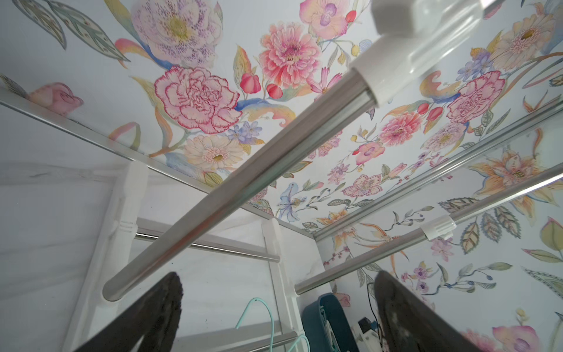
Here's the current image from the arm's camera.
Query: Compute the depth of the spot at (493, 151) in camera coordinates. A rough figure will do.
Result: Around 70 cm.
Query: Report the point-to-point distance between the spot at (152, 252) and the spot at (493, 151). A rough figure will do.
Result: Around 102 cm.
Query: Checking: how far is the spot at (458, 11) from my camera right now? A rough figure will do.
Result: Around 8 cm.
